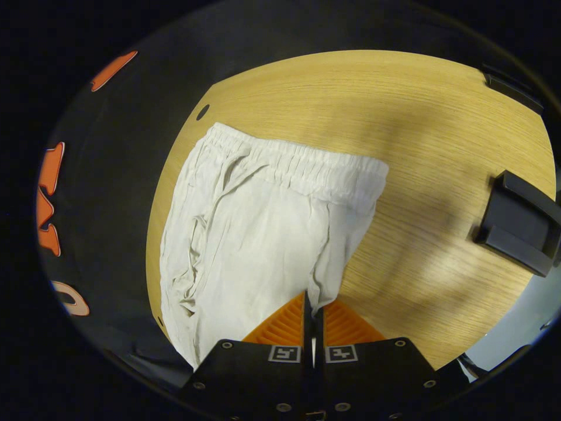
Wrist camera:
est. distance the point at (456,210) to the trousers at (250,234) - 7.0 inches
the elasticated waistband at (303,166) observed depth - 6.3 inches
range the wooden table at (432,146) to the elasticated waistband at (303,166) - 4.4 inches
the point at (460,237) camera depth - 3.2 inches
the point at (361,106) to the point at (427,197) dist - 4.6 inches
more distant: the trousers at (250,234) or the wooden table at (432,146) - the trousers
